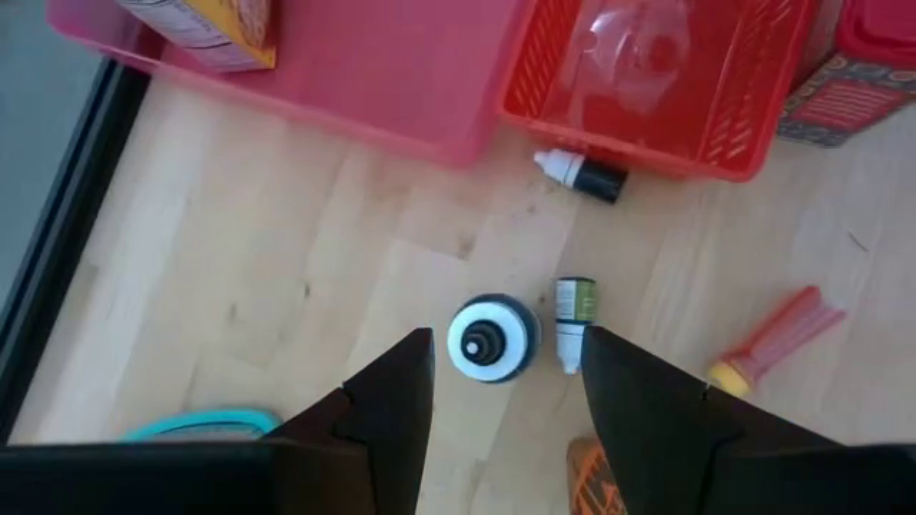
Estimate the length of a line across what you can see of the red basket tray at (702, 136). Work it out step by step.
True size ≈ 11.5 cm
Opposite edges: (504, 90), (786, 90)
Size in pixels = 786 - 504 = 282 px
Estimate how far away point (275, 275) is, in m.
0.285
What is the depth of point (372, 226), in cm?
27.5
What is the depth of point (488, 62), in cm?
27.0
